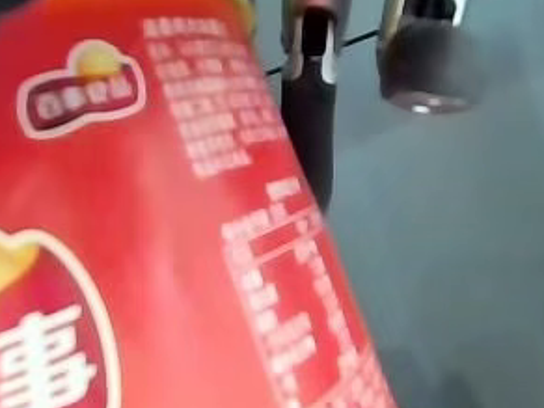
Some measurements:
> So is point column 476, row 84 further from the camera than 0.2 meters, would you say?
Nope.
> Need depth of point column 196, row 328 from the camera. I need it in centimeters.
7.6 centimeters.
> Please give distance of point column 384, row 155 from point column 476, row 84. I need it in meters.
0.149 meters.
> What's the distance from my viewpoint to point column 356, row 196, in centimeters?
26.2 centimeters.
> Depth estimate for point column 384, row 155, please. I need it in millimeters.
261 millimeters.
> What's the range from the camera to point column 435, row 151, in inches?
10.2 inches.
